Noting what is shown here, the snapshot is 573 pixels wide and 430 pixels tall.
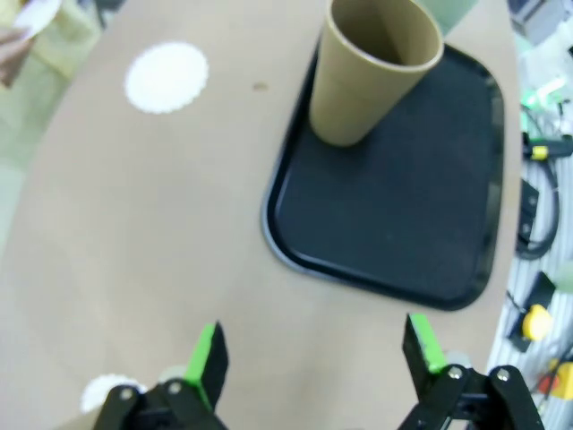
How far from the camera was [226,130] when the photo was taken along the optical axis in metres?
0.331

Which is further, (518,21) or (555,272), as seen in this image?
(518,21)

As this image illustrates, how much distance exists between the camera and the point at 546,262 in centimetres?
49.6

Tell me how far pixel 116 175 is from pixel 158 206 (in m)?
0.061

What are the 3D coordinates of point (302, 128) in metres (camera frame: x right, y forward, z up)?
(0.017, 0.336, 0.096)

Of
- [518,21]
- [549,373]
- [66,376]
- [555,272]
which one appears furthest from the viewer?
[518,21]

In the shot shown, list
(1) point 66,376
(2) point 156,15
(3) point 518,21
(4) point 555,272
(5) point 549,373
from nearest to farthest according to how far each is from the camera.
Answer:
(1) point 66,376 → (2) point 156,15 → (5) point 549,373 → (4) point 555,272 → (3) point 518,21

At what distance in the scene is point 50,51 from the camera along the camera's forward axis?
0.384 m

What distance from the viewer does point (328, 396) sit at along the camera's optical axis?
29.5cm

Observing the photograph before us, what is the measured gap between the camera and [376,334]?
30.9 centimetres

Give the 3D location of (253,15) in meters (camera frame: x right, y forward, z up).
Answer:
(-0.041, 0.361, 0.260)

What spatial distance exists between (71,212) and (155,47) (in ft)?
0.722

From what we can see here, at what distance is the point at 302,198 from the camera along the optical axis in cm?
32.5

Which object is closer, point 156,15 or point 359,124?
point 359,124

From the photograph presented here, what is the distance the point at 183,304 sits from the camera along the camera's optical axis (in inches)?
11.78

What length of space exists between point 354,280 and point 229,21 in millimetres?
343

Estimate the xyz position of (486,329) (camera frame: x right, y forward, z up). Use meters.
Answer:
(0.234, 0.317, -0.127)

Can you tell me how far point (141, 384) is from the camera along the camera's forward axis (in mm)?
281

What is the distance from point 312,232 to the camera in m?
0.320

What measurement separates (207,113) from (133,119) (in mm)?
85

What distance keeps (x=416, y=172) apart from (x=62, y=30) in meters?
0.592

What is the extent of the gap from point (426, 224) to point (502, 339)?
0.335m
